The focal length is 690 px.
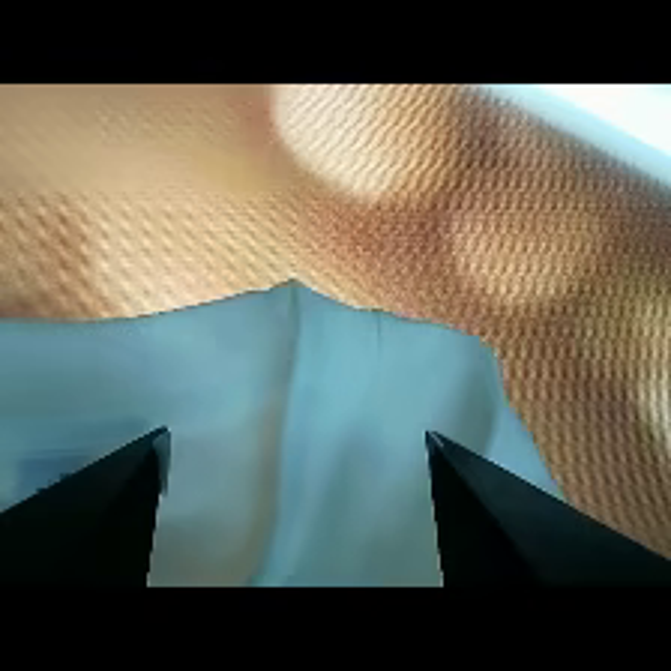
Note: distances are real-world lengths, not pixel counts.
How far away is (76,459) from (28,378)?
2.9 cm

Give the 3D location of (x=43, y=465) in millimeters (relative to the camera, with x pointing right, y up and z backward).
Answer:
(-77, -30, -214)

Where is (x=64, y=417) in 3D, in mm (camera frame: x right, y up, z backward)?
(-70, -15, -212)

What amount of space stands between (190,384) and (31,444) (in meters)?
0.053

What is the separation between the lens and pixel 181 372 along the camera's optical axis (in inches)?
8.29

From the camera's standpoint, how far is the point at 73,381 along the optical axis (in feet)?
0.691

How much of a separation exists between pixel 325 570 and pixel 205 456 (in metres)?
0.052

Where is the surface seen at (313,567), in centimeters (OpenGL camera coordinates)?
(0.7, -6.3, -21.8)

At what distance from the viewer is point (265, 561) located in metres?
0.223

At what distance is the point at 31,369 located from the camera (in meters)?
0.211

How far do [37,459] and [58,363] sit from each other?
0.031m

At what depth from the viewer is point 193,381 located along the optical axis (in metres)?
0.211

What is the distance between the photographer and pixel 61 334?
0.687ft

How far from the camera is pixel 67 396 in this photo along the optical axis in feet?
0.694

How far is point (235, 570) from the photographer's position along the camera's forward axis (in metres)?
0.224

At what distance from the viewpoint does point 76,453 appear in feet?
0.700
